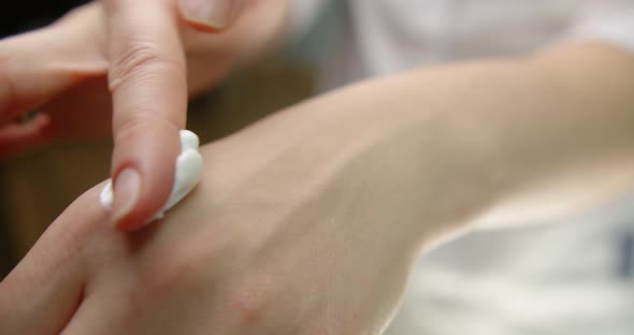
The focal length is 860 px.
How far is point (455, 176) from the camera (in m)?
0.217
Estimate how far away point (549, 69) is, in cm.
24.6
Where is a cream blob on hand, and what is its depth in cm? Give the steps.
Position in the image: (181, 175)
Endpoints: (109, 209), (201, 156)
Size in pixels = sqrt((201 - 109)^2 + (209 - 156)^2) = 106 px
Real size ≈ 2.2 cm
Depth = focal length * real size / size in pixels = 860 * 2.2 / 106 = 17.8 cm
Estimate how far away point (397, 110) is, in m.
0.216
